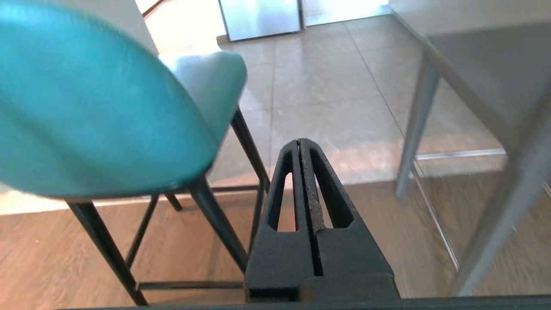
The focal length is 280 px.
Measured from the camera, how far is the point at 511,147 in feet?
1.28

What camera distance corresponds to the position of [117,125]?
322 millimetres

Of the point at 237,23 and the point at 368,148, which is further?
the point at 237,23

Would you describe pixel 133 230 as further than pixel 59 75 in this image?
Yes

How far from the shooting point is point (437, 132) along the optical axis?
1.19 m

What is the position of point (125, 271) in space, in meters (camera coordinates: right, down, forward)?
(-0.407, 0.304, 0.725)

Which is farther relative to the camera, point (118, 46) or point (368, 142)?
point (368, 142)

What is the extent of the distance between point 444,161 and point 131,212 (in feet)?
4.20

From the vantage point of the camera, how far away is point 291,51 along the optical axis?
200.1 centimetres

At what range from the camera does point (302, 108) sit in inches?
58.50

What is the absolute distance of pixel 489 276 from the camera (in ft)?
2.53

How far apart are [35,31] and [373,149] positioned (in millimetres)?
1143

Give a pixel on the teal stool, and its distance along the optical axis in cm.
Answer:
[95,116], 30.5 cm

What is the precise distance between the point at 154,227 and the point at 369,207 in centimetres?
81.8

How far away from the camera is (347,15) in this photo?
7.280ft

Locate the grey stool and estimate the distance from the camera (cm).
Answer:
(486, 86), 45.5 cm

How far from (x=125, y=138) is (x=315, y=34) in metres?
2.10

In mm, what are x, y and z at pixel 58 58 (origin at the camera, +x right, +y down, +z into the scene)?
(-201, -91, 248)

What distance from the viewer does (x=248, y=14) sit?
2130 mm
